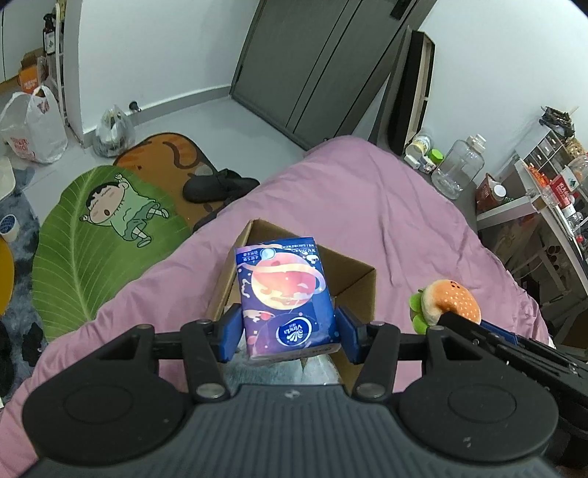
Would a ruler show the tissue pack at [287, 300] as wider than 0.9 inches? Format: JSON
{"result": true}
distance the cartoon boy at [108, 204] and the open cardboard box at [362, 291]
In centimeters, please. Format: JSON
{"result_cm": 89.8}
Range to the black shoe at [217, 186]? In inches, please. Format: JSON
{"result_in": 37.4}
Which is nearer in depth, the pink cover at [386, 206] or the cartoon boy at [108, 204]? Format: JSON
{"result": "pink cover"}
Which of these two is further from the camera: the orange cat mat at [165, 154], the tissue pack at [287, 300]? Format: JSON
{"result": "orange cat mat"}
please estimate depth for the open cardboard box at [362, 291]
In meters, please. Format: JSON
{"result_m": 0.308}
